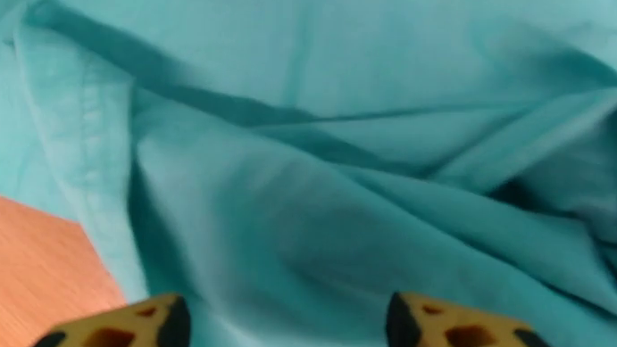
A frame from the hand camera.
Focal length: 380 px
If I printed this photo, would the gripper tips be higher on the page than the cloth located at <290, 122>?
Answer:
No
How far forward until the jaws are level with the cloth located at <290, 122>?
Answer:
8.2 centimetres
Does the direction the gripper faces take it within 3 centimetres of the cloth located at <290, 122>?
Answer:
Yes
